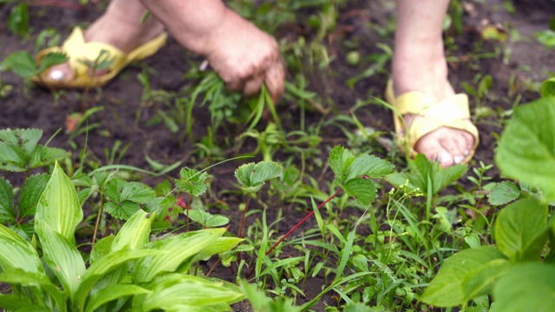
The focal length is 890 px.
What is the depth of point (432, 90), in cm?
124.8
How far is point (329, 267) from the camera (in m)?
1.061
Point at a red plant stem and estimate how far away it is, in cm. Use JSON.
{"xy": [303, 221], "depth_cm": 102.9}
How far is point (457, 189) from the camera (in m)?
1.176
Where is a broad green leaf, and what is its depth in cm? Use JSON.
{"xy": [173, 253], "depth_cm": 92.9}
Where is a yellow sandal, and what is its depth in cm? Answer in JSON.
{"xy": [90, 55], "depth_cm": 136.6}
